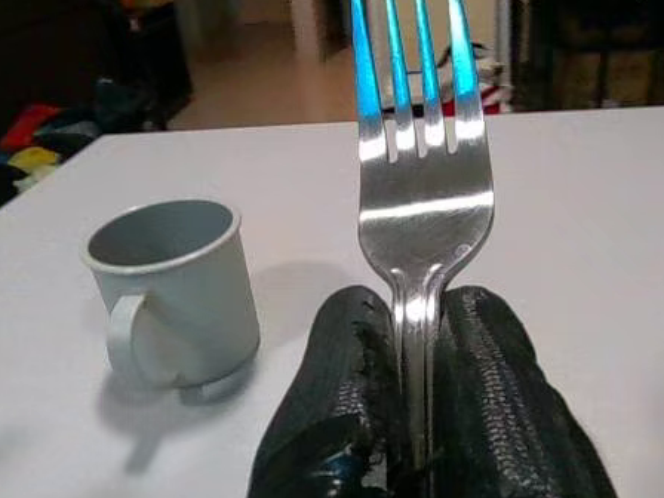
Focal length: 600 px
The distance between the lens and the fork @ (415, 144) is 0.120 m.
The distance separating point (183, 383) and the fork @ (415, 144) is roughly 0.235 m.
Along the viewing axis, point (335, 261) lies beyond point (183, 383) by 0.113 m.
Between point (618, 439) and point (34, 402), the greater distance from the camera belongs to point (34, 402).
The distance separating point (34, 402) and point (150, 295) is roughly 0.114 m.
